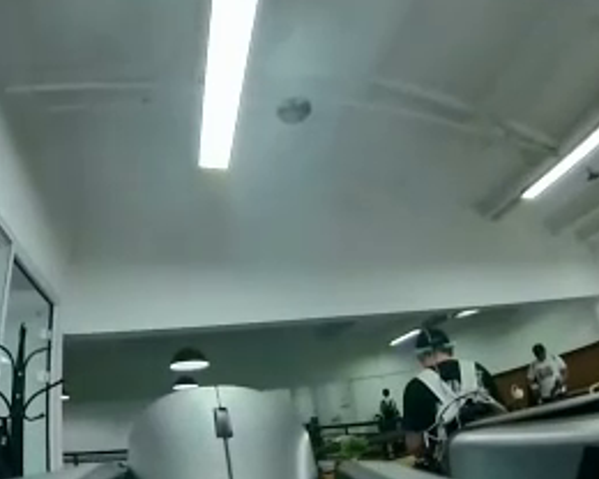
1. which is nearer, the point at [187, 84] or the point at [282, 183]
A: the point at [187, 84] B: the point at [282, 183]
A
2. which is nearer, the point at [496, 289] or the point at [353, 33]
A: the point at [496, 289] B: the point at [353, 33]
B
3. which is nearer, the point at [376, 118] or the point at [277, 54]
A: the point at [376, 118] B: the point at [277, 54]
B
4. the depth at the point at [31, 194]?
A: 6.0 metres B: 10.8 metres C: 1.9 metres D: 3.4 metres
C
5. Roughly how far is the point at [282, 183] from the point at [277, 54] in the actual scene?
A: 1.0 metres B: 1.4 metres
B
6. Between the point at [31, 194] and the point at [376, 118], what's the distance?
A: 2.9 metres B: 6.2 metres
A
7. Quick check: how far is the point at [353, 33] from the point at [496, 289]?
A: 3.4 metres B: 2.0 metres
A
